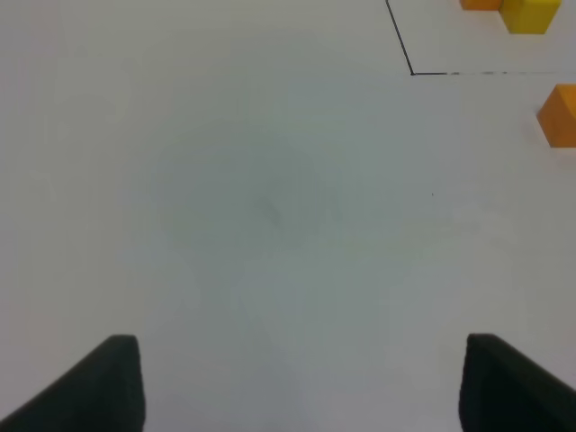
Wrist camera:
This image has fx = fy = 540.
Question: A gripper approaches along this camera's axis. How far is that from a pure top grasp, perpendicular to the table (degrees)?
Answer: 35

